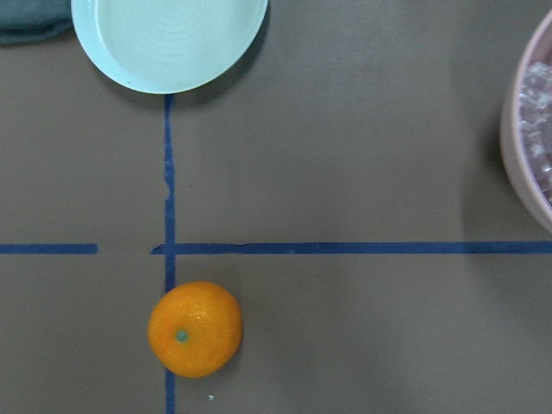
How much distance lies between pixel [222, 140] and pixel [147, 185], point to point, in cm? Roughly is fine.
8 centimeters
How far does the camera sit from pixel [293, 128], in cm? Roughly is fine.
35 centimeters
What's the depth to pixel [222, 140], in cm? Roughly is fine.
36 centimeters
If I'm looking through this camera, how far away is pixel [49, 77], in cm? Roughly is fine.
39 centimeters
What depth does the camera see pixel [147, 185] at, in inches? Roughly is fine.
15 inches
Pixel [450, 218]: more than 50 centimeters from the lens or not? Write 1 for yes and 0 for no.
0
